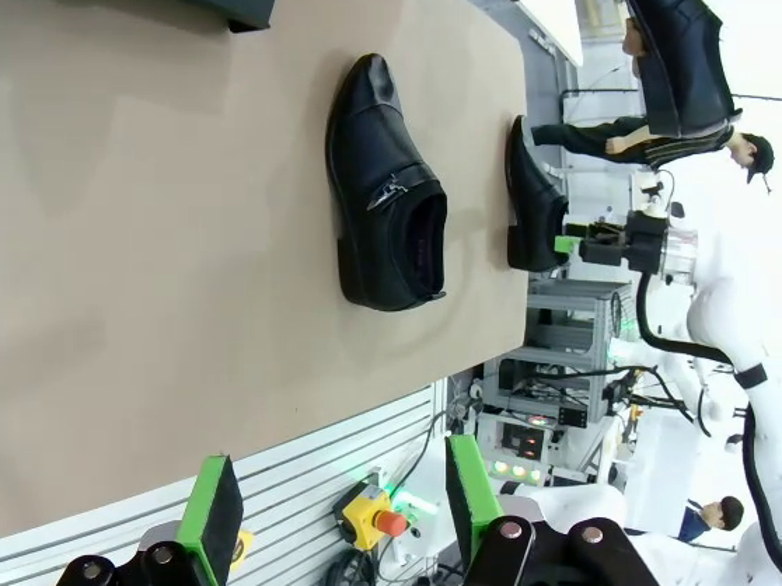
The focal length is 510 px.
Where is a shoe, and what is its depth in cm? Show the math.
Pixel: (387, 192)
Edges: (332, 188), (435, 176)
Size in pixels = sqrt((435 - 332)^2 + (188 - 176)^2) = 104 px
Real size: about 10.5 cm
Distance from the camera = focal length * real size / size in pixels = 510 * 10.5 / 104 = 51.5 cm
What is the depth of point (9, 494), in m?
0.296
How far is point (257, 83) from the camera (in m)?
0.420
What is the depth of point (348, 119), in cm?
48.2
